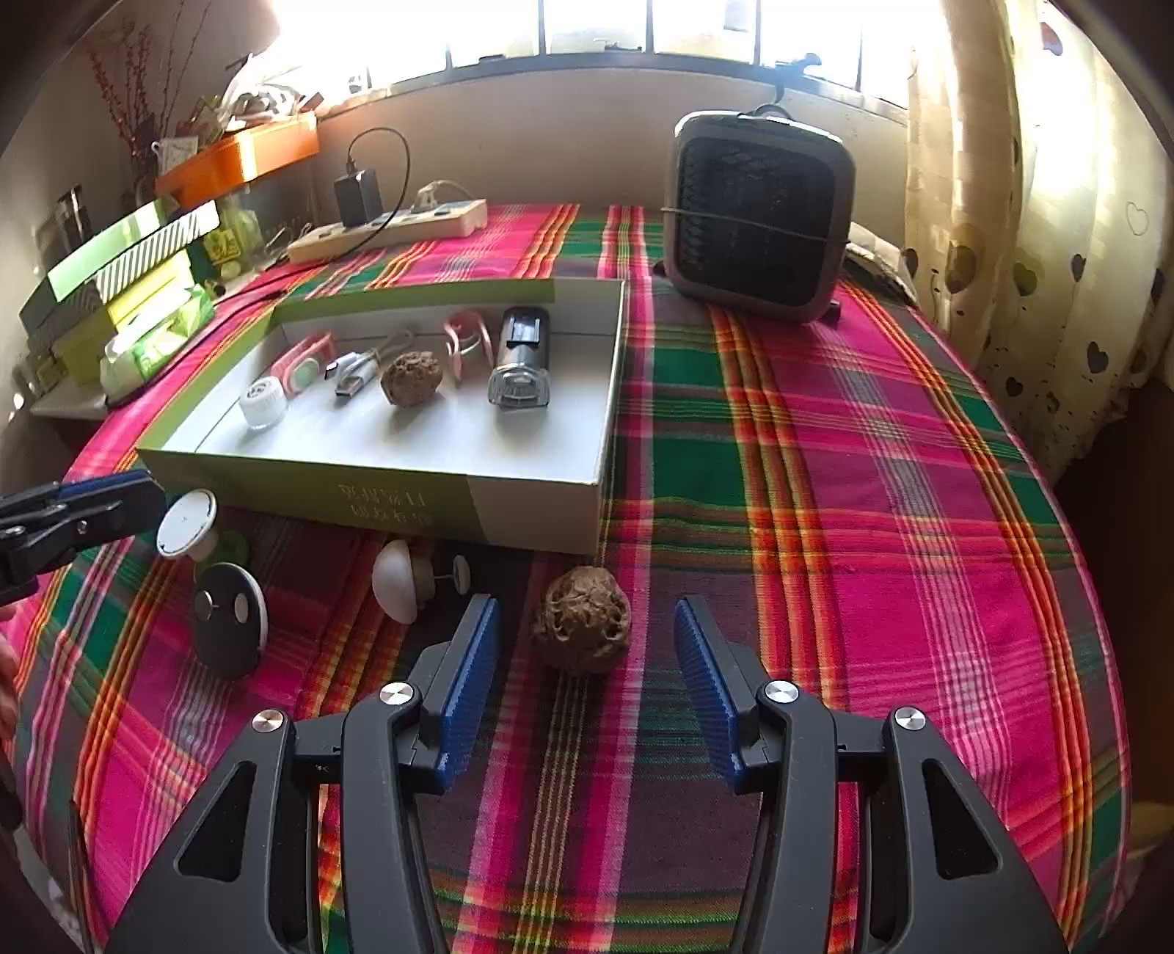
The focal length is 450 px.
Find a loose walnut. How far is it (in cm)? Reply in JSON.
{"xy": [582, 621], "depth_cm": 10.9}
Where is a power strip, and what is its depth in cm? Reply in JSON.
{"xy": [393, 229], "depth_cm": 39.6}
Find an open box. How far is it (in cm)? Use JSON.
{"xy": [536, 514], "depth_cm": 13.5}
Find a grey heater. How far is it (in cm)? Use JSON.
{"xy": [756, 221], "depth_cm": 21.6}
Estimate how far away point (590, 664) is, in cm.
11.0
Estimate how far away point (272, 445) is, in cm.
19.2
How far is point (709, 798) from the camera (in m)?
0.10
